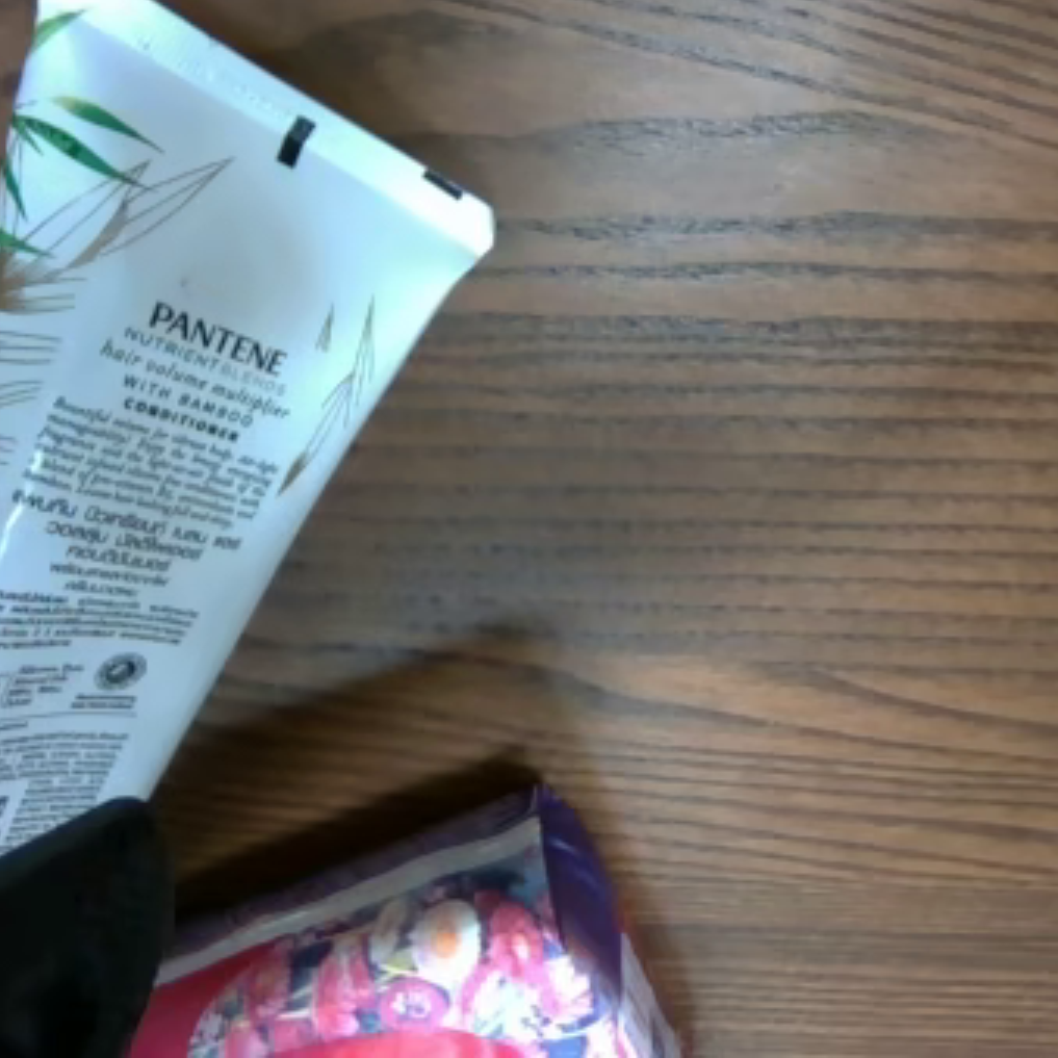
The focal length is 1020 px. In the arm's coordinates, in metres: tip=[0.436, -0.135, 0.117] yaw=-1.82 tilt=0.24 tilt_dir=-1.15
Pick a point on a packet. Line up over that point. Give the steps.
Packet: pixel (447, 950)
Going straight down, the gripper lands at: (563, 486)
Gap right in the image ≈ -0.027 m
Gap up in the image ≈ -0.071 m
Image right, in the arm's axes = (cos(yaw), sin(yaw)) = (cos(-1.82), sin(-1.82)) = (-0.247, -0.969)
Image up, in the arm's axes = (-sin(yaw), cos(yaw)) = (0.969, -0.247)
Move = gap right × image right + gap up × image up = -0.027 × (-0.247, -0.969) + (-0.071) × (0.969, -0.247) = (-0.062, 0.044) m
New position = tip + move = (0.436, -0.135) + (-0.062, 0.044) = (0.374, -0.091) m
Distance to move = √((-0.062)² + 0.044²) = 0.076 m
Lined up already (within 0.02 m)? 0.076 ≥ 0.02, so no
